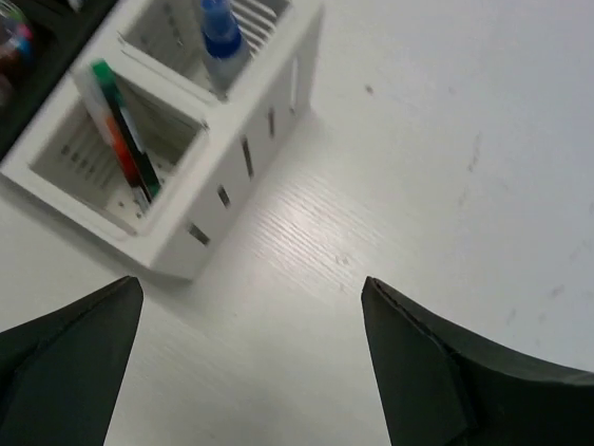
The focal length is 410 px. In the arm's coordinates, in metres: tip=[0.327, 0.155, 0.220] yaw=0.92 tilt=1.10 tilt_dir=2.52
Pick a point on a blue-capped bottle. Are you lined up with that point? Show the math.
Blue-capped bottle: at (217, 30)
Where the gripper would land if lowered vertically: (271, 313)
Gap right in the image ≈ -0.026 m
Gap up in the image ≈ 0.151 m
Image right, in the arm's axes = (cos(yaw), sin(yaw)) = (cos(0.92), sin(0.92)) = (0.606, 0.796)
Image up, in the arm's axes = (-sin(yaw), cos(yaw)) = (-0.796, 0.606)
Move = gap right × image right + gap up × image up = -0.026 × (0.606, 0.796) + 0.151 × (-0.796, 0.606) = (-0.136, 0.071) m
New position = tip + move = (0.327, 0.155) + (-0.136, 0.071) = (0.191, 0.226) m
Distance to move = √((-0.136)² + 0.071²) = 0.153 m
Lined up (within 0.02 m)? 0.153 ≥ 0.02, so no
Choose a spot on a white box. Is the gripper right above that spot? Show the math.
White box: at (248, 162)
Where the gripper would land if lowered vertically: (271, 313)
Gap right in the image ≈ -0.014 m
Gap up in the image ≈ 0.100 m
Image right, in the arm's axes = (cos(yaw), sin(yaw)) = (cos(0.92), sin(0.92)) = (0.606, 0.796)
Image up, in the arm's axes = (-sin(yaw), cos(yaw)) = (-0.796, 0.606)
Move = gap right × image right + gap up × image up = -0.014 × (0.606, 0.796) + 0.100 × (-0.796, 0.606) = (-0.088, 0.049) m
New position = tip + move = (0.327, 0.155) + (-0.088, 0.049) = (0.239, 0.204) m
Distance to move = √((-0.088)² + 0.049²) = 0.101 m
Lined up (within 0.02 m)? 0.101 ≥ 0.02, so no
